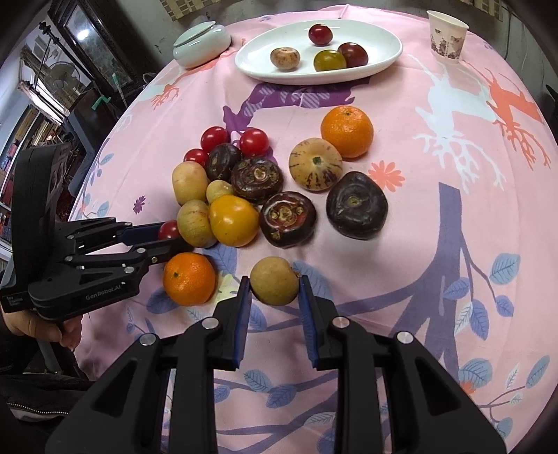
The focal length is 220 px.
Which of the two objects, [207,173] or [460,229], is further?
[207,173]

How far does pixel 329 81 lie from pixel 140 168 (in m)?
0.288

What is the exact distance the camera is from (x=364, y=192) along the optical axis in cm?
14.0

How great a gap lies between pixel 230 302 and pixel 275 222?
0.074m

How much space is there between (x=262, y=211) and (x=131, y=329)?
198mm

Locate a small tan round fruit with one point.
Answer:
[274, 285]

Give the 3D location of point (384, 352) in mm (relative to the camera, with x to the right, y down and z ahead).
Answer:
(40, 45, 62)

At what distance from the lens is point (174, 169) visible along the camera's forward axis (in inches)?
7.07

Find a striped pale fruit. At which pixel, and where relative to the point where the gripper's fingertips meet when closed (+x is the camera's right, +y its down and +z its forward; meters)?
[315,163], offset (0.028, -0.084, 0.023)

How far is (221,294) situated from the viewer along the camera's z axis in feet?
0.551

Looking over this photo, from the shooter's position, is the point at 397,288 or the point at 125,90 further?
the point at 125,90

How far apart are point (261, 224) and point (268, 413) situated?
0.151m

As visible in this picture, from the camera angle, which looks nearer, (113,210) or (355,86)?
(355,86)

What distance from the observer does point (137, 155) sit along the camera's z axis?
0.287 metres

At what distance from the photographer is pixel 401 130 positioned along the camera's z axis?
0.169m

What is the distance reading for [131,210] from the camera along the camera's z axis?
0.803 ft

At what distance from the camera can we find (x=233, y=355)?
0.063 metres

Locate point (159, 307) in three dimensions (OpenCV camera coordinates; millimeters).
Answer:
(-114, 76, 176)

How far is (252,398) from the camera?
0.419 ft
